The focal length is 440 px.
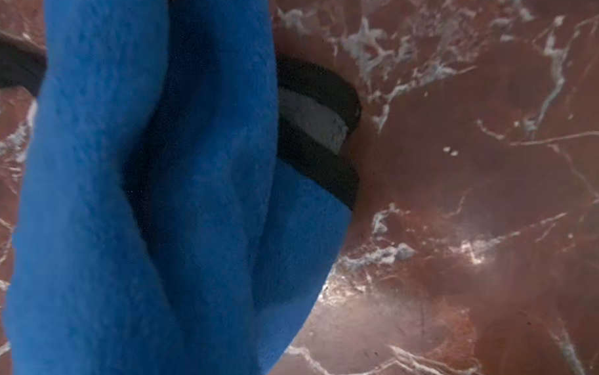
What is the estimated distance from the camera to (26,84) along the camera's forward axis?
165 mm

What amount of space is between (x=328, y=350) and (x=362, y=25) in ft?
0.371

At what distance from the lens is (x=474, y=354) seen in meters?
0.169

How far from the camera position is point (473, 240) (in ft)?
0.530

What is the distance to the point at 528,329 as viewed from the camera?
165mm

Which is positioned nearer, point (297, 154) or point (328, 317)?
point (297, 154)

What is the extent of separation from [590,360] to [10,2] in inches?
9.72

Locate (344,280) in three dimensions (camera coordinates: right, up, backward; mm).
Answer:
(17, -34, -168)

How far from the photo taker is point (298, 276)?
13.6cm

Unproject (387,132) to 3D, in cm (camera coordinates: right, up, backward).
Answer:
(3.1, 1.7, -15.9)

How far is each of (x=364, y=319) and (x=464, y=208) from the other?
0.178 feet

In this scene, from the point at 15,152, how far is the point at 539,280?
0.204 m

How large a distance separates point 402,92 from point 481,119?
0.093 feet

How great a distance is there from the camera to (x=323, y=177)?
0.138m

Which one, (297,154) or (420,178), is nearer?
(297,154)

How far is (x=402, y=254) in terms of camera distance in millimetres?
165

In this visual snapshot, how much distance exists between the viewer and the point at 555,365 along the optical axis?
16.6cm

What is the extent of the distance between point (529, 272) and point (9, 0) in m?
0.208

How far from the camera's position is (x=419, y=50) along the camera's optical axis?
15.4 cm

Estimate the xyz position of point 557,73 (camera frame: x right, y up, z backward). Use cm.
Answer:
(8.5, 3.4, -15.1)
